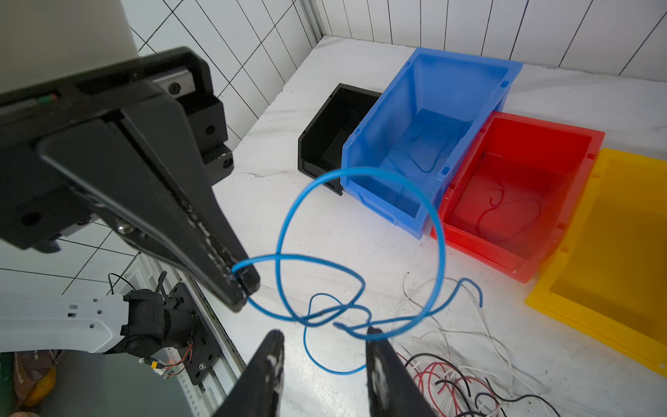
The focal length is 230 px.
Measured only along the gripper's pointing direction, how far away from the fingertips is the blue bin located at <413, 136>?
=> 397 millimetres or so.
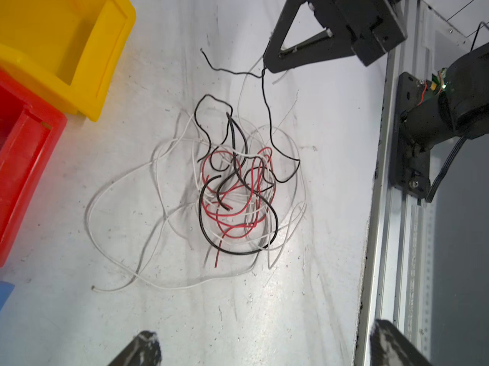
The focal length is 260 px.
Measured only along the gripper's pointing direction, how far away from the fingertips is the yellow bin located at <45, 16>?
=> 227 millimetres or so.
